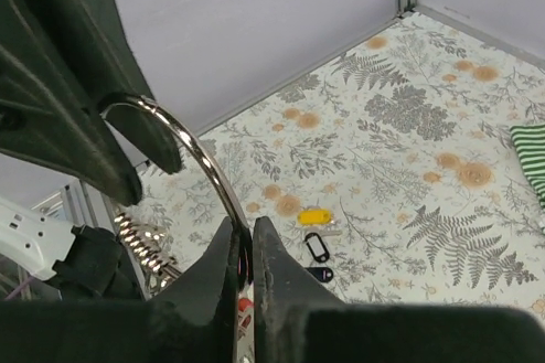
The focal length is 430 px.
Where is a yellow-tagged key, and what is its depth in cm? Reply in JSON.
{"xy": [311, 216], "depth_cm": 62.3}
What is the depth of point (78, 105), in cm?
13.1
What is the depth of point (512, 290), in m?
0.49
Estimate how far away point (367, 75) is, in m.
0.80
